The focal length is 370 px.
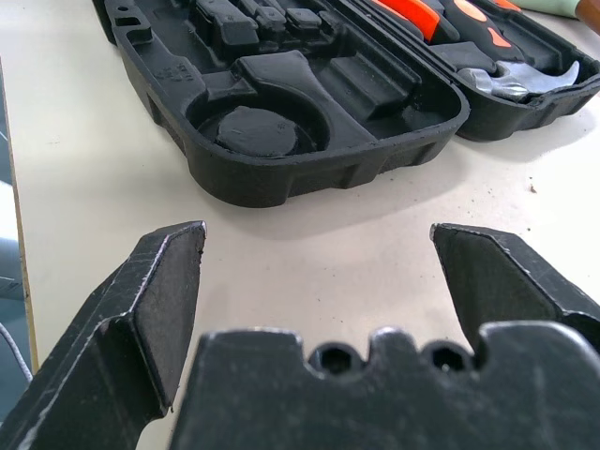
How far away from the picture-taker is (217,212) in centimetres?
14.9

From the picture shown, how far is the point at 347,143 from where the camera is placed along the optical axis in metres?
0.155

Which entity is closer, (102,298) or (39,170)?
(102,298)

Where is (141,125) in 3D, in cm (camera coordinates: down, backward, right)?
(-4.5, -17.6, -7.4)

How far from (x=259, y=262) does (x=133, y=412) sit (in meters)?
0.078

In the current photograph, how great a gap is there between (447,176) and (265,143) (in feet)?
0.319

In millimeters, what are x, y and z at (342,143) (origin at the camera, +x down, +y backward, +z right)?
(-31, -155, 19)

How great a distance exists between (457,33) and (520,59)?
0.146 feet

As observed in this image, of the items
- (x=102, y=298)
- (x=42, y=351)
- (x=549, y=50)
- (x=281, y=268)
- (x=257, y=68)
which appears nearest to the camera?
(x=102, y=298)

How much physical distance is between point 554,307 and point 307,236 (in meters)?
0.097

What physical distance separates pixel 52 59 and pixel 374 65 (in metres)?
0.177

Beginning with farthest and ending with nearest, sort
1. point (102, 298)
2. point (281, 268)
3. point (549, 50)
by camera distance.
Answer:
point (549, 50) → point (281, 268) → point (102, 298)

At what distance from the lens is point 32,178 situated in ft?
0.474

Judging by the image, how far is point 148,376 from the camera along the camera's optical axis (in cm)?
6.5

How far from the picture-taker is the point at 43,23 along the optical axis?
8.50 inches

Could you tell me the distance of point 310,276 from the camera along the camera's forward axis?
13.8 centimetres

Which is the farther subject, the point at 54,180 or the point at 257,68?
the point at 257,68

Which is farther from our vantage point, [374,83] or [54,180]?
[374,83]

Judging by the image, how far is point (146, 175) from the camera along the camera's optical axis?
156 millimetres

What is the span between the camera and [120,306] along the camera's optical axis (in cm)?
6.0

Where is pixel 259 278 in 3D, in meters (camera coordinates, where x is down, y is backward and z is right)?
(0.021, -0.133, -0.013)

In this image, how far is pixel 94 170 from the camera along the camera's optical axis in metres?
0.153
